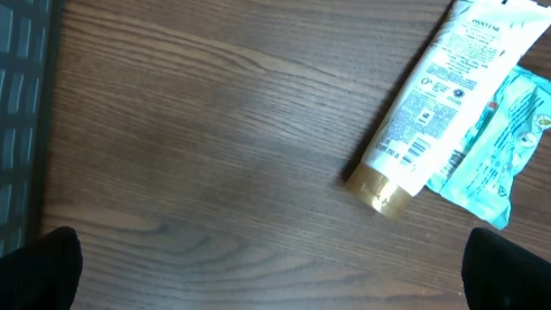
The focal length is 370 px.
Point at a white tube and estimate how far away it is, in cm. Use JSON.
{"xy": [494, 25], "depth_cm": 28.8}
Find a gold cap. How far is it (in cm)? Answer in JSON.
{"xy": [370, 185], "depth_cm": 27.7}
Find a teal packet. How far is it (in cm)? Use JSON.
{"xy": [531, 106], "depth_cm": 28.1}
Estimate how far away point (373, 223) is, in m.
0.315
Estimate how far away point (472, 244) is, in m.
0.086
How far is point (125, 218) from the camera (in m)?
0.307
